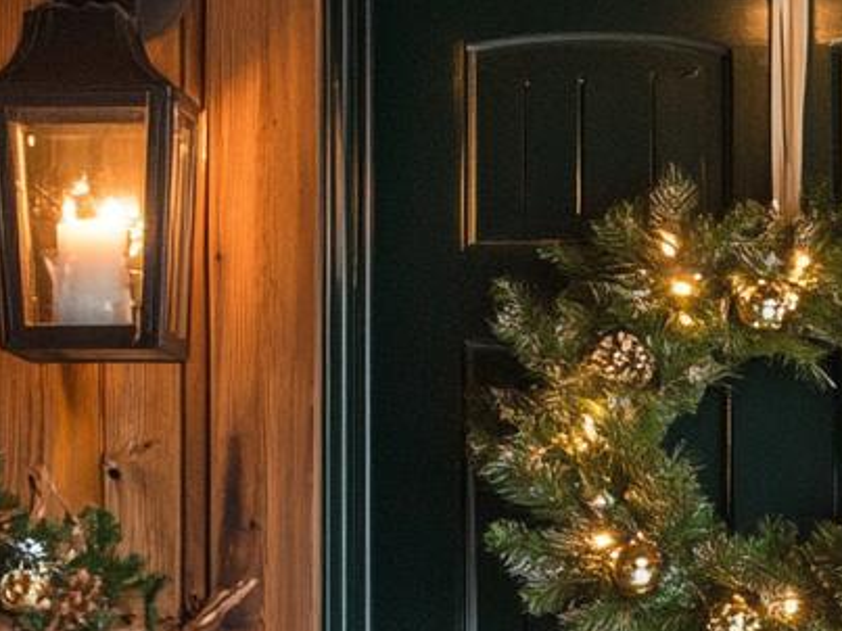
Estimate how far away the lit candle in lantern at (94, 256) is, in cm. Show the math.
Endpoints: (85, 182), (75, 328)
Physical size ≈ 14.6 cm
Size in pixels = √((85 − 75)² + (328 − 182)²) = 146 px
Focal length ≈ 2570 px
Distance = focal length × physical size ÷ size in pixels = 2570 × 14.6 ÷ 146 = 257.0 cm
